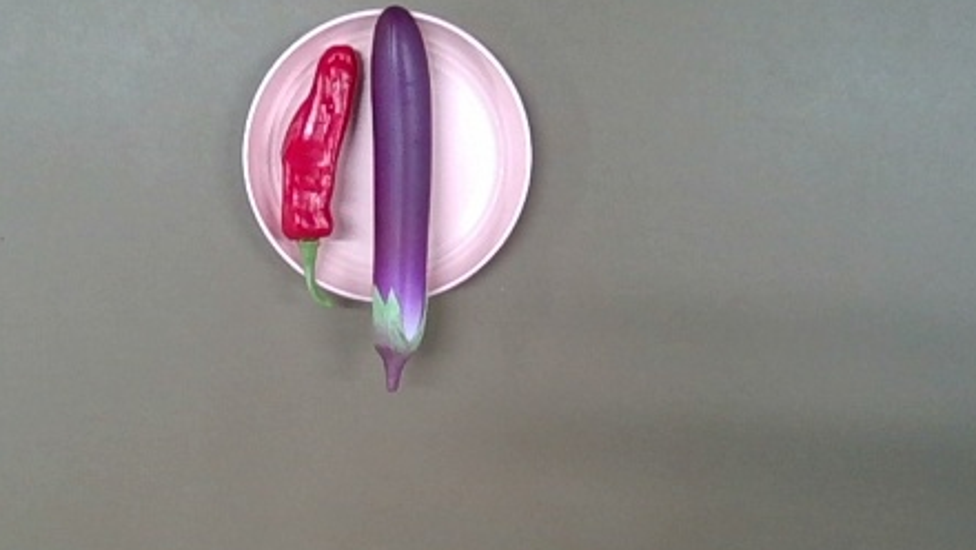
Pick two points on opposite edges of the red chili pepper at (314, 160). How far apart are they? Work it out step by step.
Real size ≈ 14.4 cm
Endpoints: (302, 261), (328, 50)
Size in pixels = √((328 - 302)² + (261 - 50)²) = 213 px
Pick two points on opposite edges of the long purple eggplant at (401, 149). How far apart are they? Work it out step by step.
Real size ≈ 23.3 cm
Endpoints: (400, 7), (404, 364)
Size in pixels = √((404 - 400)² + (364 - 7)²) = 357 px
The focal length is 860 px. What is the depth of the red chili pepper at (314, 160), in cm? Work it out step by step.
Distance = focal length × real size / size in pixels = 860 × 14.4 / 213 = 58.1 cm
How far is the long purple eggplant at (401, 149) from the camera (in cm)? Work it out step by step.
Distance = focal length × real size / size in pixels = 860 × 23.3 / 357 = 56.1 cm
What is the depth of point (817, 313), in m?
0.617
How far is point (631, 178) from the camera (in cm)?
60.7
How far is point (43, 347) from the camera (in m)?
0.651
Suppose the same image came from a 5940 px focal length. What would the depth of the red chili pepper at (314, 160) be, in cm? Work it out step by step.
Distance = focal length × real size / size in pixels = 5940 × 14.4 / 213 = 401.6 cm
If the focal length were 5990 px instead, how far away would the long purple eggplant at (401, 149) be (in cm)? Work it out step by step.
Distance = focal length × real size / size in pixels = 5990 × 23.3 / 357 = 390.9 cm
